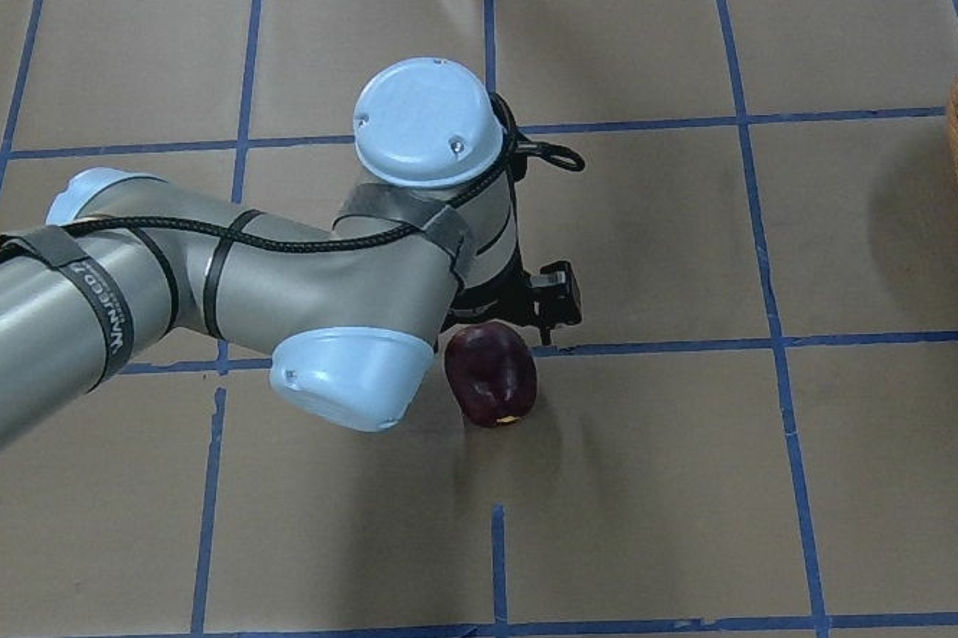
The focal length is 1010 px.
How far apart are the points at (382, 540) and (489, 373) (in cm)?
16.4
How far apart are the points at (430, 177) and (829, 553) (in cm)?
47.9
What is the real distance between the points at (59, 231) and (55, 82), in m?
0.635
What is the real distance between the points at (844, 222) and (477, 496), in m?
0.420
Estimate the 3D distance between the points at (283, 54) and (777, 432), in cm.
62.1
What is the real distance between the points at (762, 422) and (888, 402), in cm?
10.7
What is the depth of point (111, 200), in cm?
53.6
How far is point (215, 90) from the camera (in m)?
1.024
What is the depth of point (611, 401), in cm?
86.3
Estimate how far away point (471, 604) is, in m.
0.796
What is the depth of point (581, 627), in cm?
78.1
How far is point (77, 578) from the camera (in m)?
0.823
